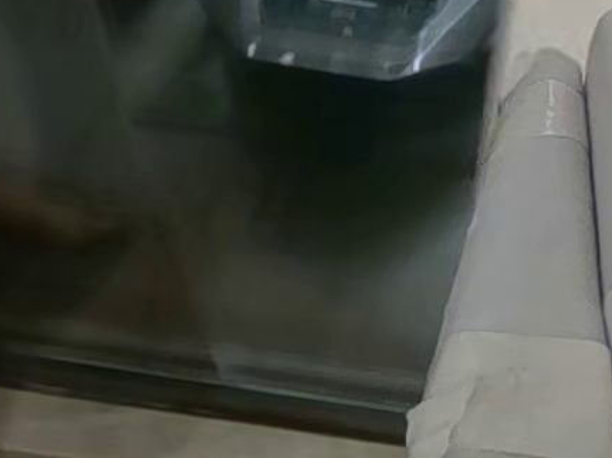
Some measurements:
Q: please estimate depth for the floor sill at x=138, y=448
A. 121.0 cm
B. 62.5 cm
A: A
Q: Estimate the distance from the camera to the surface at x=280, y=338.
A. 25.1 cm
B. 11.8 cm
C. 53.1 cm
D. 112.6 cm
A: D
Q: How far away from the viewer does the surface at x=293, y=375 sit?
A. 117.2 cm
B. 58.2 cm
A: A
